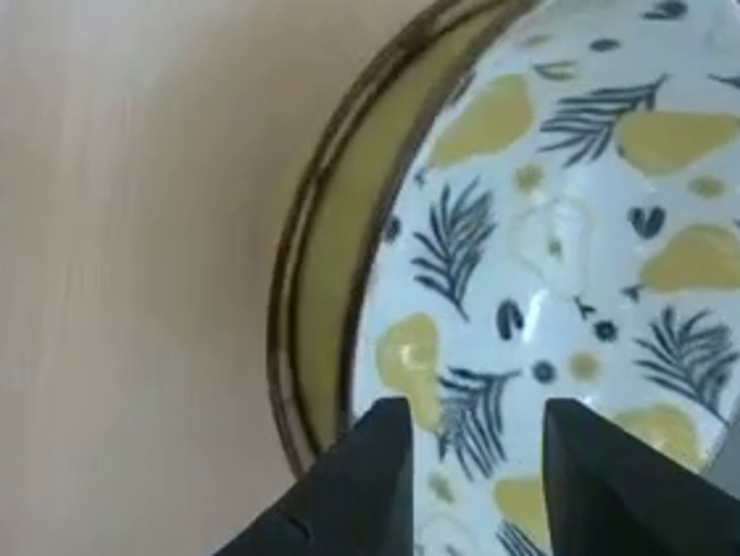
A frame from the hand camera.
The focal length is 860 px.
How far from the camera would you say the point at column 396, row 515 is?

Somewhere near 0.078 m.

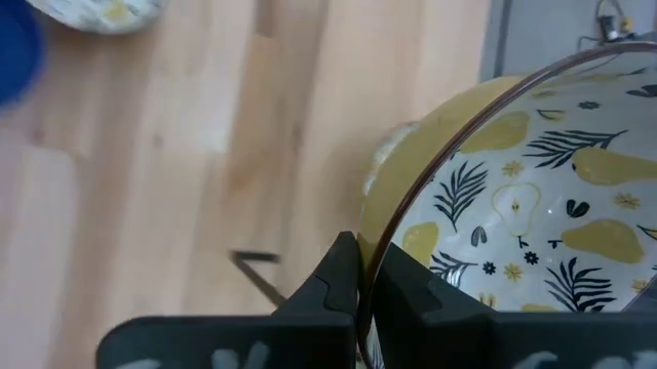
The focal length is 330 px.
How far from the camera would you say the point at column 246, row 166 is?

Somewhere near 0.387 m.

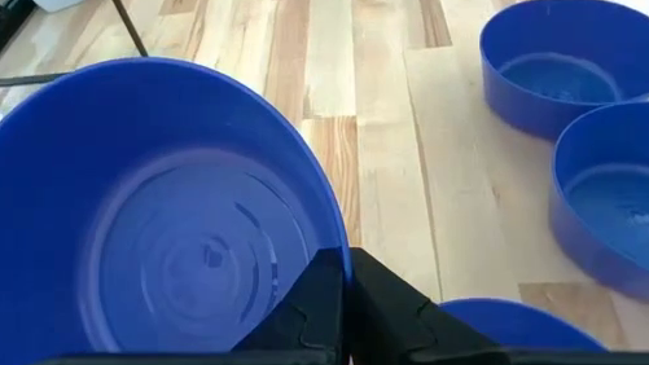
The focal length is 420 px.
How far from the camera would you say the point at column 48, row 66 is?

Somewhere near 0.442 m.

